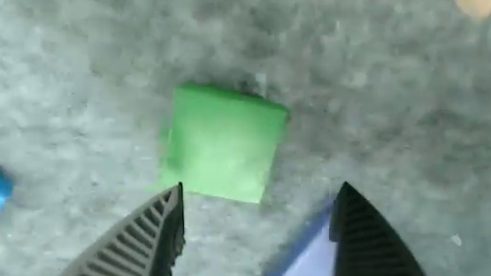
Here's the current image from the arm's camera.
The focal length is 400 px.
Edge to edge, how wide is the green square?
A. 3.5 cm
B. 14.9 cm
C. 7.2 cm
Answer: A. 3.5 cm
